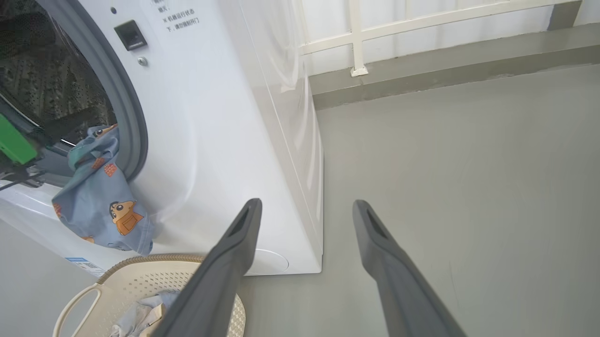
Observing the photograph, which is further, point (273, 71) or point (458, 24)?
point (458, 24)

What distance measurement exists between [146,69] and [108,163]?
6.64 inches

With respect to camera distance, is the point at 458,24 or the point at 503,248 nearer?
the point at 503,248

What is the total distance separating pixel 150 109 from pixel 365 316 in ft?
1.363

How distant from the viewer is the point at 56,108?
17.18 inches

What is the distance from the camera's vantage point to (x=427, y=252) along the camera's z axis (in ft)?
1.344

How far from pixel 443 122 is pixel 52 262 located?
1209mm

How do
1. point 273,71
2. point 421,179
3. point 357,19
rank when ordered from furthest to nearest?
point 357,19 → point 421,179 → point 273,71

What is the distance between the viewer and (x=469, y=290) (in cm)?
34.7

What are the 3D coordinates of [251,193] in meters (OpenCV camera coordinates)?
(-0.058, 0.031, 0.276)

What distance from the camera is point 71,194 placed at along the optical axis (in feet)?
0.984

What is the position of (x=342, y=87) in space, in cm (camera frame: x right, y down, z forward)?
(15.7, -29.0, 83.4)

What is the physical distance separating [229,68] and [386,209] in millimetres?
435

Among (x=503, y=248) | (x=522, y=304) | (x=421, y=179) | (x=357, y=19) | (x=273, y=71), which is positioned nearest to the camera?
(x=273, y=71)

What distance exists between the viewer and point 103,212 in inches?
11.84

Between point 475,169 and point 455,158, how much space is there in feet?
0.171

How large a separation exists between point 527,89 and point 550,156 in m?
0.313

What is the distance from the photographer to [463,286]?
0.353 meters

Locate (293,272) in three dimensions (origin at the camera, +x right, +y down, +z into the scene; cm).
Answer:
(-1.1, 19.1, 41.8)

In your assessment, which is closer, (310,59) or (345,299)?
(345,299)

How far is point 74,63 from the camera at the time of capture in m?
0.487

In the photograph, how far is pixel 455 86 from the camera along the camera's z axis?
76.9cm

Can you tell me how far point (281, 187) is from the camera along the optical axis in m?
0.266
